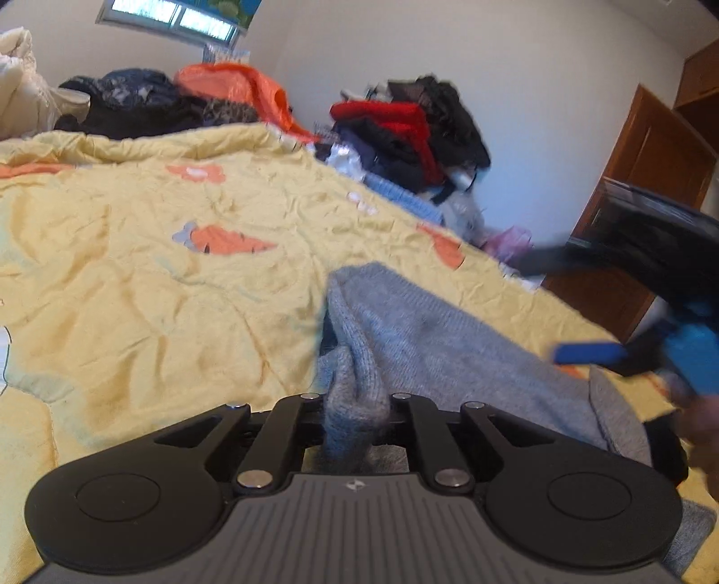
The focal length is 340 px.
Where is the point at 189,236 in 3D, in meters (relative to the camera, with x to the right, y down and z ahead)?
(-0.138, -0.052, 0.256)

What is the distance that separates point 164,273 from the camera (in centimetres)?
20.5

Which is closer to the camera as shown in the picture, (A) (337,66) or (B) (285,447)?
(B) (285,447)

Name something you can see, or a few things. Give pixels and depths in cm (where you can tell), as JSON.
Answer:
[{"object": "grey sweater", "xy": [431, 333]}, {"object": "yellow quilt", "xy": [157, 279], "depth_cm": 19.6}]

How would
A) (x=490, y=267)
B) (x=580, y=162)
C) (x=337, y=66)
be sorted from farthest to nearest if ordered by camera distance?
(x=337, y=66) → (x=580, y=162) → (x=490, y=267)

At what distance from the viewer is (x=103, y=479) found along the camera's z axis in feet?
0.15

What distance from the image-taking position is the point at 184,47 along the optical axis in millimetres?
1466

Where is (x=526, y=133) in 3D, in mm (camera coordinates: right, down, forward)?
(1166, -1117, 1847)

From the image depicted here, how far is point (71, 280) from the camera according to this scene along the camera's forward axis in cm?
15.4

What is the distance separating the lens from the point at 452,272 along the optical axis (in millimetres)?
477

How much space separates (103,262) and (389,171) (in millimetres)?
1499

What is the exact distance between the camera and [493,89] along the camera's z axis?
182.4 cm

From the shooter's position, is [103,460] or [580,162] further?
[580,162]

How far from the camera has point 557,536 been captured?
0.123ft

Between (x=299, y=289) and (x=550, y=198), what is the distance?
2.27 metres

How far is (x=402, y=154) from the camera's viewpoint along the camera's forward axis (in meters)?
1.51

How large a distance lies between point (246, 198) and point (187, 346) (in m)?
0.26

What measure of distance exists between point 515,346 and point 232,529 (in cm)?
31.8
